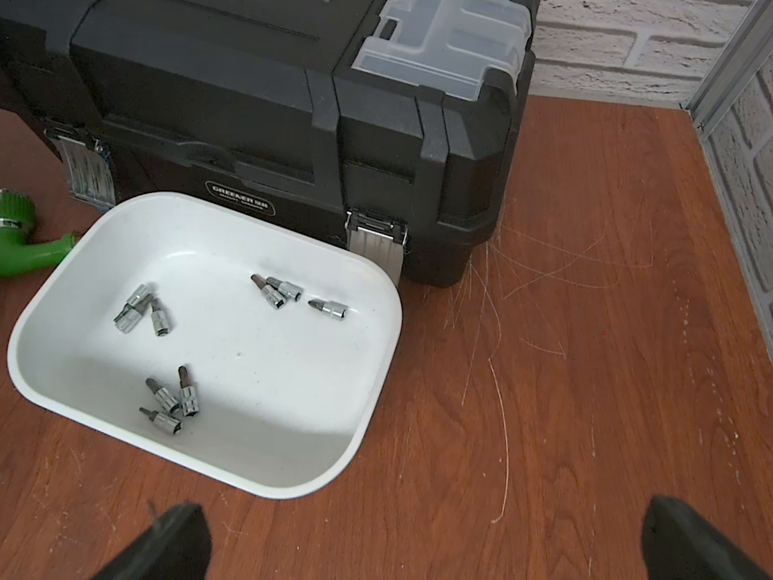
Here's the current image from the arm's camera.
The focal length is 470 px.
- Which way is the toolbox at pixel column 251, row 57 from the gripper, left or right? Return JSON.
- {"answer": "left"}
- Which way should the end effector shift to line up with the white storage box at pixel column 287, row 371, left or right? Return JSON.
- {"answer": "left"}
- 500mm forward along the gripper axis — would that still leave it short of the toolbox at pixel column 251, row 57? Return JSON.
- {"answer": false}
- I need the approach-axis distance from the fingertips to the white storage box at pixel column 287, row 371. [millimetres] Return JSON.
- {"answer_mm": 230}
